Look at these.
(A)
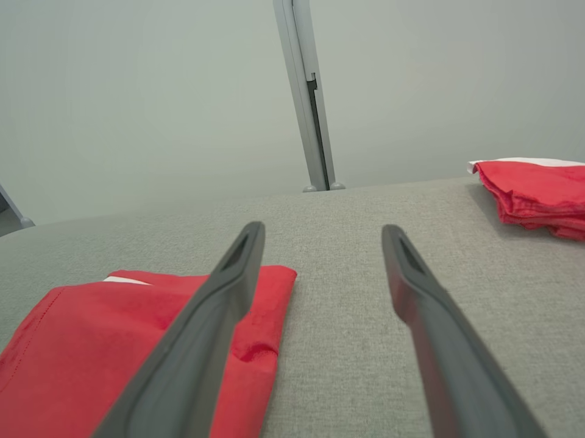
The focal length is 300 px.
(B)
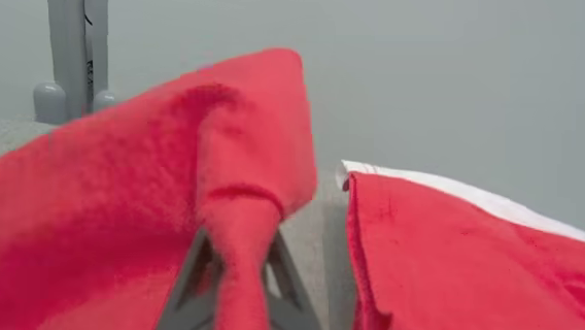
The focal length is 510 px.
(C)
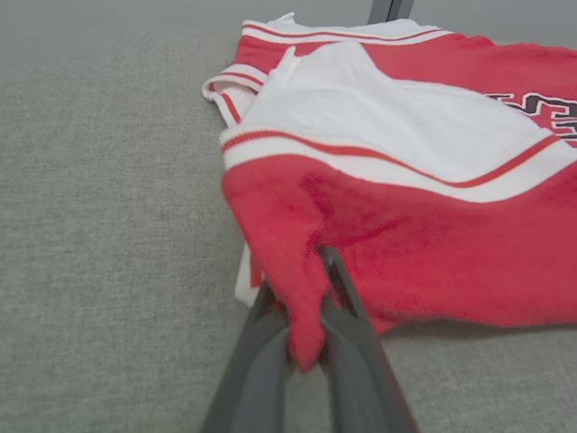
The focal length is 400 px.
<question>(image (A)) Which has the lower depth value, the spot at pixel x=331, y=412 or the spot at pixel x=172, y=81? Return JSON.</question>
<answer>{"value": "spot at pixel x=331, y=412"}</answer>
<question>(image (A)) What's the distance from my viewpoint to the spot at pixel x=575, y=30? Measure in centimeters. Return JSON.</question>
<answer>{"value_cm": 48.4}</answer>
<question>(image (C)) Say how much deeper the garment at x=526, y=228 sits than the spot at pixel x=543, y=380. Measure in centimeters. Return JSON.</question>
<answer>{"value_cm": 2.8}</answer>
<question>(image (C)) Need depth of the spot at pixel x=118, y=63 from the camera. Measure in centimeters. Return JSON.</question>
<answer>{"value_cm": 23.6}</answer>
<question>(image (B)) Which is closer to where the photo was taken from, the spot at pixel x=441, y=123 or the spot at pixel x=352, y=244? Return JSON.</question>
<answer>{"value": "spot at pixel x=352, y=244"}</answer>
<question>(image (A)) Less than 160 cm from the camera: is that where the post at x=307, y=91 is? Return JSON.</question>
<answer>{"value": true}</answer>
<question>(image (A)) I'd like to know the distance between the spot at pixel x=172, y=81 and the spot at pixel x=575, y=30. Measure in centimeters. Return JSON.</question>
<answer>{"value_cm": 84.8}</answer>
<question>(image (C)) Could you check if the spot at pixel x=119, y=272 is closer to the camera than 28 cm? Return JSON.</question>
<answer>{"value": true}</answer>
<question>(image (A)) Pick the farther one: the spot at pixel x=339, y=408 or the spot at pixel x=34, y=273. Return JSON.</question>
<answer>{"value": "spot at pixel x=34, y=273"}</answer>
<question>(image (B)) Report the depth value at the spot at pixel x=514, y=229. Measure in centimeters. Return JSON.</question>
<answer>{"value_cm": 27.7}</answer>
